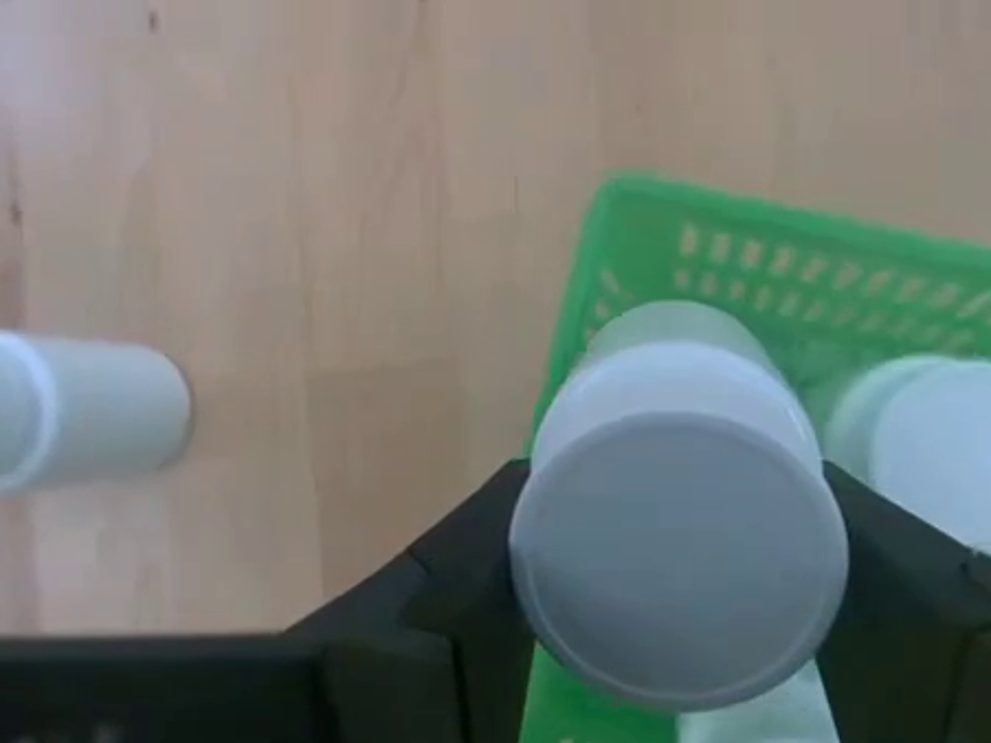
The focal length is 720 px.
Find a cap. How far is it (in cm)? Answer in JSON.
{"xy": [677, 535], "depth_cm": 7.9}
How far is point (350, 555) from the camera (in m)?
0.209
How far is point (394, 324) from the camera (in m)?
0.209
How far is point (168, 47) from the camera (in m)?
0.219
